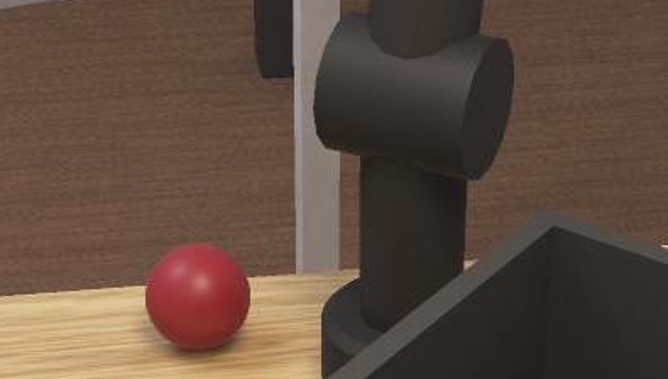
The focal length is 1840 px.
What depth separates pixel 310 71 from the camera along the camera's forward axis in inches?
80.50

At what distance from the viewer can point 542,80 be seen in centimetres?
288.1

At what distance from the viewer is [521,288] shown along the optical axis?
0.627 meters

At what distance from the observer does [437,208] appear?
2.292 ft

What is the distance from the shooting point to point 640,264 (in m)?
0.618

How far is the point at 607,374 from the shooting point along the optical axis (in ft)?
2.119

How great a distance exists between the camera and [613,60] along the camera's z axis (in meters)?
2.947

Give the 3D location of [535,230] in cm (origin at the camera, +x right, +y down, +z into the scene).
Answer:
(6.9, 1.4, 63.0)

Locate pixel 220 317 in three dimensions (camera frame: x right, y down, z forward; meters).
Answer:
(-0.047, 0.053, 0.758)

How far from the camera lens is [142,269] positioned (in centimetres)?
238.5

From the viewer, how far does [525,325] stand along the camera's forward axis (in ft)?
2.093
